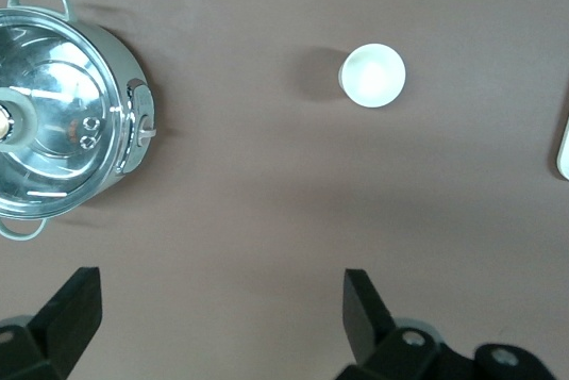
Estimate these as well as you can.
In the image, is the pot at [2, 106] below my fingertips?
no
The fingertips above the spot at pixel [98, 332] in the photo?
yes
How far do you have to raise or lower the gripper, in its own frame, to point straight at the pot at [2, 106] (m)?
0.069 m up
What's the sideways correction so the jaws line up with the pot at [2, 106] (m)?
0.239 m to the left
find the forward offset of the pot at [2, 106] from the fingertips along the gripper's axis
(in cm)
approximately 25.8 cm
